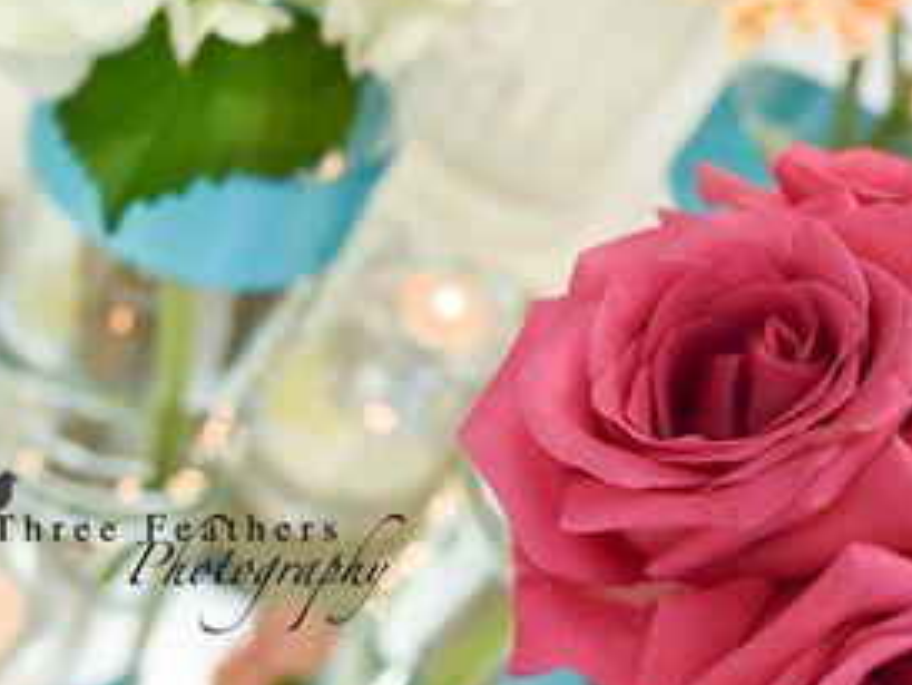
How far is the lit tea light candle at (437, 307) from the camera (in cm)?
79.4
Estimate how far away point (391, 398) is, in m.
0.777
